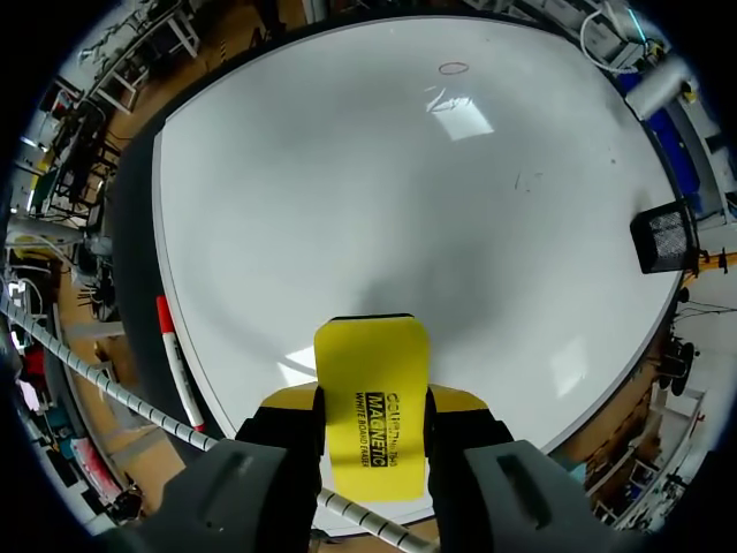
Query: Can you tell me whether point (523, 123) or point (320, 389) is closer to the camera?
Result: The closer one is point (320, 389).
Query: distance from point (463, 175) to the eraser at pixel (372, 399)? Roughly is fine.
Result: Around 18 cm, point to point.
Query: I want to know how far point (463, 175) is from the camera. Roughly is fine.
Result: Estimated at 18 cm.
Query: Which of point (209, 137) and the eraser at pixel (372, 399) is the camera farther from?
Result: Point (209, 137) sits farther back.
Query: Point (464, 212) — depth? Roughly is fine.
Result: Somewhere near 18 cm.
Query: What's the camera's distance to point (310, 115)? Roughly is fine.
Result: It's about 18 cm away.
